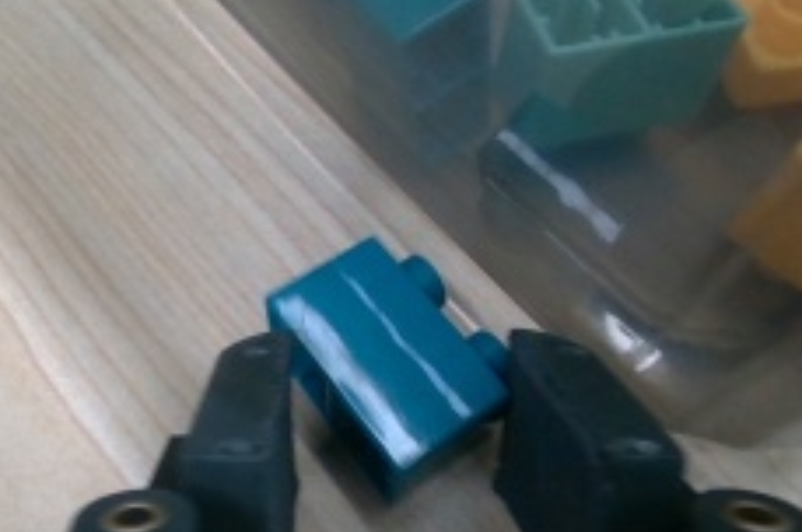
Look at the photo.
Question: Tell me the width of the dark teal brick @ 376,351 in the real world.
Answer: 1.9 centimeters

